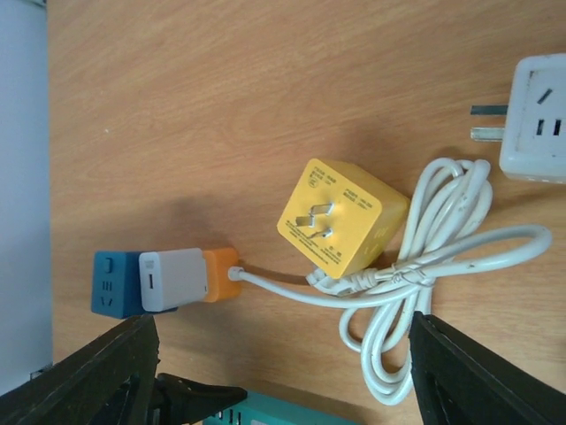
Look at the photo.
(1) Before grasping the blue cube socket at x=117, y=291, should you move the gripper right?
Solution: Nope
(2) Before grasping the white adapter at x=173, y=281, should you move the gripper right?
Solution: Nope
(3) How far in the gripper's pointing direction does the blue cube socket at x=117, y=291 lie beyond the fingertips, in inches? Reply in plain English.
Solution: Projected onto the approach axis, the distance from the fingertips to the blue cube socket at x=117, y=291 comes to 6.7 inches.
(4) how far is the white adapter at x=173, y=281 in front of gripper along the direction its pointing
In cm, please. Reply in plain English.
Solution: Ignoring sideways offset, the white adapter at x=173, y=281 is ahead of the fingertips along the gripper's pointing direction by 17.1 centimetres.
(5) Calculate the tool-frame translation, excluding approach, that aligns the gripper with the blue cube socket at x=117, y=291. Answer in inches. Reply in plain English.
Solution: The sideways and vertical offset from the gripper's axis to the blue cube socket at x=117, y=291 is 5.8 inches left and 5.0 inches down.
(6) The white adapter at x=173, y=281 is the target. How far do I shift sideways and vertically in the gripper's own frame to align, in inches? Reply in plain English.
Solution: In the gripper frame, pointing the fingers straight at the white adapter at x=173, y=281 calls for a shift of 3.7 inches left and 4.5 inches down.
